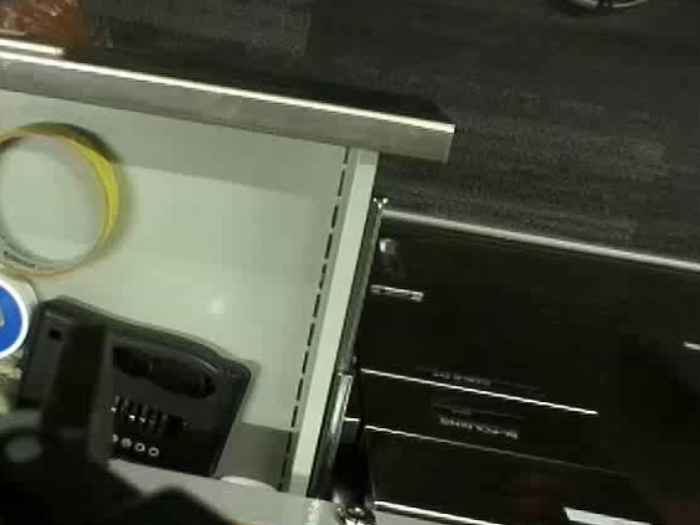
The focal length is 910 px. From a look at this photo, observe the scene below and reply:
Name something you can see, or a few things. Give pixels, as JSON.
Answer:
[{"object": "yellow tape ring", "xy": [111, 191]}]

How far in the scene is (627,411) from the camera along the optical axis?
0.162m

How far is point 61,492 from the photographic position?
0.323 ft

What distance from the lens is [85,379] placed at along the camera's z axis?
5.05 inches

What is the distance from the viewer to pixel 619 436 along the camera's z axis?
0.164 meters

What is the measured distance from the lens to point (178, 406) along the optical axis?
0.539m
